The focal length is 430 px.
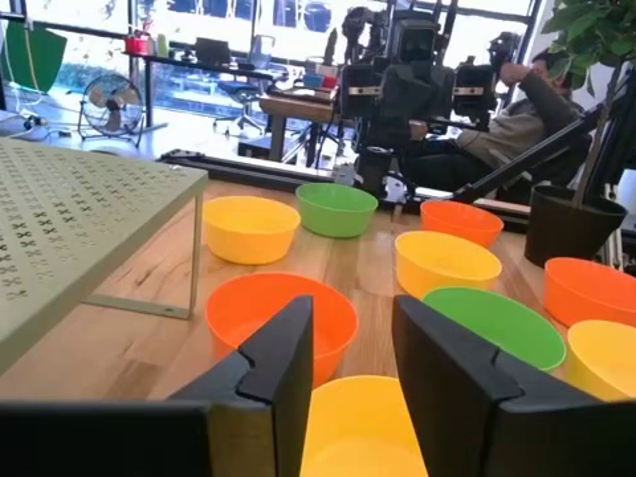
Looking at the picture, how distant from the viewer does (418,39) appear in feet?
1.762

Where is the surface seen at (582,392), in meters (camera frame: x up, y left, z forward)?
(-0.022, -0.038, 0.062)

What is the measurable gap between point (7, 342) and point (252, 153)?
2.854 meters

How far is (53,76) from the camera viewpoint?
14.294 feet

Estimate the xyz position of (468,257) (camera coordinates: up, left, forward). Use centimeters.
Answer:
(-2.4, -18.4, 52.3)

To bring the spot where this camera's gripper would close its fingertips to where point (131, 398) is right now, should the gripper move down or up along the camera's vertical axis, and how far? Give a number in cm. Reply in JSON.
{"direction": "down", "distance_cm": 9.1}

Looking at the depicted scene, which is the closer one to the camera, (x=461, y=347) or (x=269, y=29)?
(x=461, y=347)

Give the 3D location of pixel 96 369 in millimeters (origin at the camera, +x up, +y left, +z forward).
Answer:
(-97, 165, 315)

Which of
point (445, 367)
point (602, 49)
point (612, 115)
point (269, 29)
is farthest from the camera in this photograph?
point (269, 29)

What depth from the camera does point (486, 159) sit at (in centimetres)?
237.1

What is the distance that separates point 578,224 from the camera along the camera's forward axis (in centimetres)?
55.9

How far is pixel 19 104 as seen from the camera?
4.451m

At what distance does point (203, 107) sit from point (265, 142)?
2.050 metres

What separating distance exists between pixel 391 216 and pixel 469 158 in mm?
1971

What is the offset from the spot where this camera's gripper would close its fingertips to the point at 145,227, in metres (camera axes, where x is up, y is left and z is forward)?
(0.026, 0.107, 0.131)

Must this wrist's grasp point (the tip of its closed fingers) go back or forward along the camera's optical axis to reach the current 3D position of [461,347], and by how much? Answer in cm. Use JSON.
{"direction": "back", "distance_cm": 3.4}

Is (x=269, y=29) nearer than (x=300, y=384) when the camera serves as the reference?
No

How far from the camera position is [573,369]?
344mm

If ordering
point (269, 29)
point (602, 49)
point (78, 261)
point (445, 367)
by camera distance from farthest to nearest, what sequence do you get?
point (269, 29) → point (602, 49) → point (78, 261) → point (445, 367)

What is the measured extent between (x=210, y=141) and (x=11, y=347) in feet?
14.845

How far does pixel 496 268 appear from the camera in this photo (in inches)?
18.81

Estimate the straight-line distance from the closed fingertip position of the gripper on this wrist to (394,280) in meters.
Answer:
0.410

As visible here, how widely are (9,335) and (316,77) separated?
2711 millimetres

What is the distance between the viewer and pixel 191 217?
600 mm

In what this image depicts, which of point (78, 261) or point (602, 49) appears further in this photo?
point (602, 49)

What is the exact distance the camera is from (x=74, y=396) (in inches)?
11.39

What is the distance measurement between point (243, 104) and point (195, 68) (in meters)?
0.579
